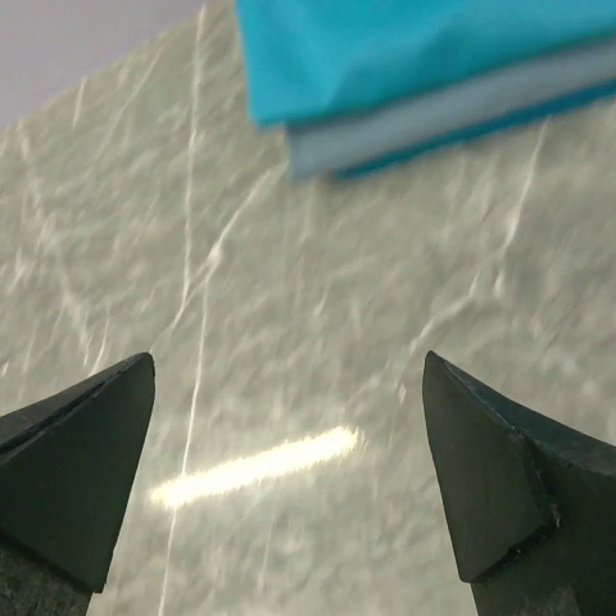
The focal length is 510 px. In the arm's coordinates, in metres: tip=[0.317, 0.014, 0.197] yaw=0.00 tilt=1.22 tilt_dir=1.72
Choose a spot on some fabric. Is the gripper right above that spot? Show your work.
Fabric: pixel (324, 58)
Where the gripper would land: (414, 421)
Error right in the image ≈ -0.025 m
Error up in the image ≈ 0.216 m
Image right, in the arm's axes = (cos(yaw), sin(yaw)) = (cos(0.00), sin(0.00)) = (1.000, 0.000)
Image up, in the arm's axes = (-sin(yaw), cos(yaw)) = (0.000, 1.000)
Move = error right * image right + error up * image up = -0.025 * (1.000, 0.000) + 0.216 * (0.000, 1.000) = (-0.025, 0.216) m
Target = tip + move = (0.317, 0.014) + (-0.025, 0.216) = (0.292, 0.230) m
Distance to move = sqrt((-0.025)^2 + 0.216^2) = 0.217 m
Lined up (within 0.02 m)? 0.217 >= 0.02, so no
